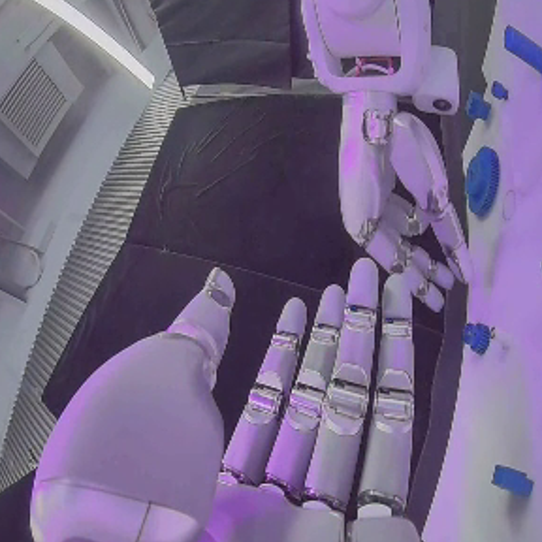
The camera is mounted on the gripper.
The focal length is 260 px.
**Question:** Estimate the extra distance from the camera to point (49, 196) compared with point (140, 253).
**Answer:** 38 cm

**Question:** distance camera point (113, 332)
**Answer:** 89 cm

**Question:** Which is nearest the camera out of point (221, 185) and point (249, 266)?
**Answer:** Point (249, 266)

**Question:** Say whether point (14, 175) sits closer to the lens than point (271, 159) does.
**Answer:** No

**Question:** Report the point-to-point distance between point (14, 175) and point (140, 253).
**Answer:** 149 cm

